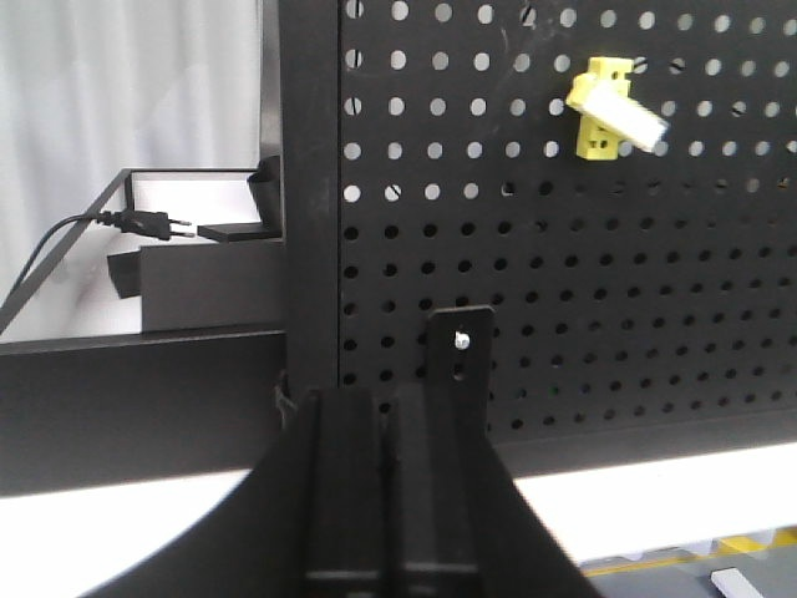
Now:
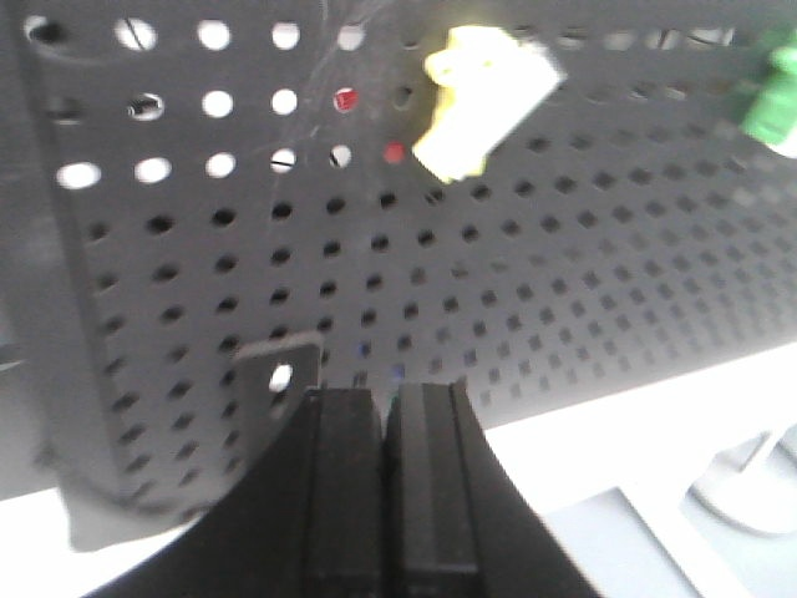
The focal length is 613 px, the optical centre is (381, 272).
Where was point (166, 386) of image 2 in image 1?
[379, 336]
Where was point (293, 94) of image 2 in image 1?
[483, 101]
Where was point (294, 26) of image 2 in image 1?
[487, 56]
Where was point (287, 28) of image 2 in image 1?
[482, 56]
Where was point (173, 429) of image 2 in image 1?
[380, 377]
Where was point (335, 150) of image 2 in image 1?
[509, 144]
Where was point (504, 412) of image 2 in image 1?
[657, 431]
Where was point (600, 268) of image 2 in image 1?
[731, 275]
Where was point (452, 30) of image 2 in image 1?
[591, 59]
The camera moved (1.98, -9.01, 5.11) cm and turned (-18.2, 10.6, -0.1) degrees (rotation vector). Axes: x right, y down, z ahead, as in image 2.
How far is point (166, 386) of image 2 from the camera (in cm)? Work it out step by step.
In image 1: (379, 336)
Lens distortion: small
Corrected for the turn = (379, 336) rotated by (18.2, -10.6, 0.1) degrees = (262, 138)
Disparity in y = 138 - 386 = -248 px
Pixels from centre = 138 - 272 = -134 px
Depth = (focal length * move down - pixels from centre * move ahead) / disparity = (613 * (-9.01) - (-134) * 5.11) / (-248) = (-5523.13 - (-684.74)) / (-248) = -4838.39 / (-248) = 19.5 cm
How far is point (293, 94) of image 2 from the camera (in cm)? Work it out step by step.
In image 1: (483, 101)
Lens distortion: small
Corrected for the turn = (483, 101) rotated by (18.2, -10.6, 0.1) degrees = (375, -134)
Disparity in y = -134 - 94 = -228 px
Pixels from centre = -134 - 272 = -406 px
Depth = (focal length * move down - pixels from centre * move ahead) / disparity = (613 * (-9.01) - (-406) * 5.11) / (-228) = (-5523.13 - (-2074.66)) / (-228) = -3448.47 / (-228) = 15.1 cm
